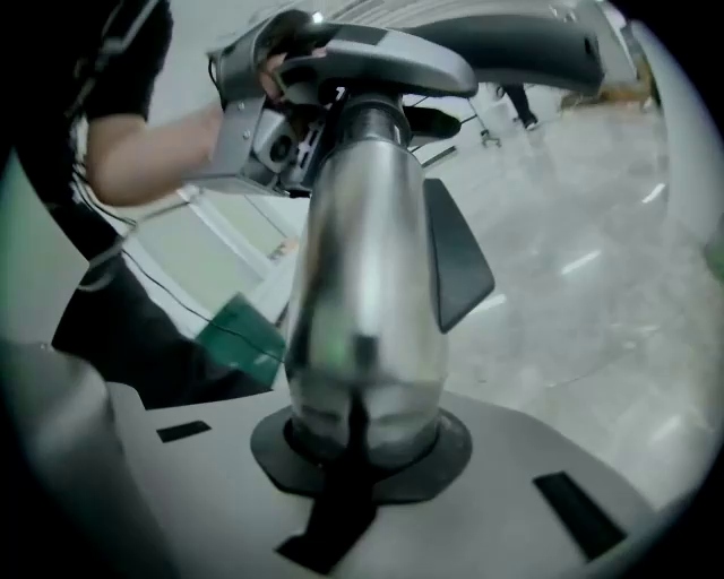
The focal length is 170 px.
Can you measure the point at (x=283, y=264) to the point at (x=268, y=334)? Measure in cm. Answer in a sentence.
It's about 115.6 cm.
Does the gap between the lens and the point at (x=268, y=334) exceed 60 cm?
Yes.
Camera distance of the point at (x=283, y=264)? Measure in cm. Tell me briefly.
Looks like 202.8 cm.
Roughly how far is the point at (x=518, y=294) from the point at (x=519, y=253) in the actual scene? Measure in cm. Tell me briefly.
approx 17.2 cm
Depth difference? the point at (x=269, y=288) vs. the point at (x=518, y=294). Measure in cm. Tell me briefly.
139.8 cm farther.
